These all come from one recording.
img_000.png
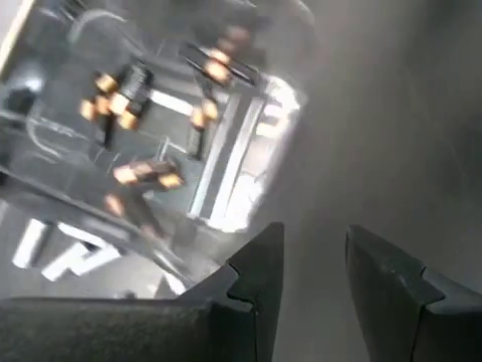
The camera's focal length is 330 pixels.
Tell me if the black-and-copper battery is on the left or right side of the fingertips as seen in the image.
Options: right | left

left

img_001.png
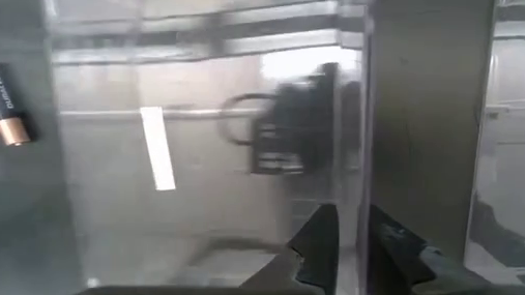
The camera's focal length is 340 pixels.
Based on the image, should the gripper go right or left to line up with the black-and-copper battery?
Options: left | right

left

